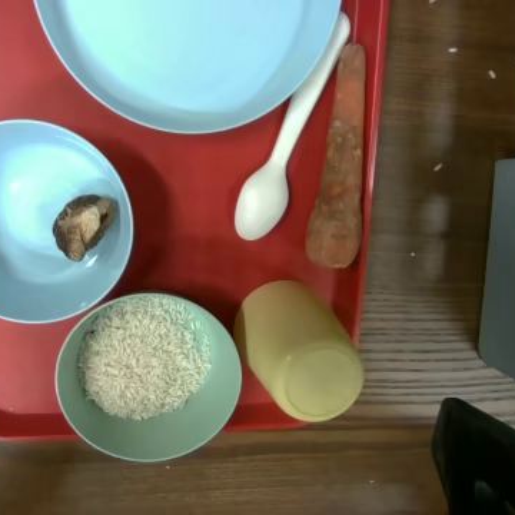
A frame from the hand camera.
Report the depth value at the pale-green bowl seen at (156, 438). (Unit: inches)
12.8 in

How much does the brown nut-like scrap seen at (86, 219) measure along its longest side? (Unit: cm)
4.3 cm

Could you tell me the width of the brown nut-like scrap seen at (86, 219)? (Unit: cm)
2.9 cm

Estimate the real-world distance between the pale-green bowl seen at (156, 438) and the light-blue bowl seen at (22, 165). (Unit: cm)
20.7 cm

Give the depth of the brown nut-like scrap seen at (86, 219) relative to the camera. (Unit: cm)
28.2 cm

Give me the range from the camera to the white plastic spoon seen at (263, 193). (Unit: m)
0.315 m

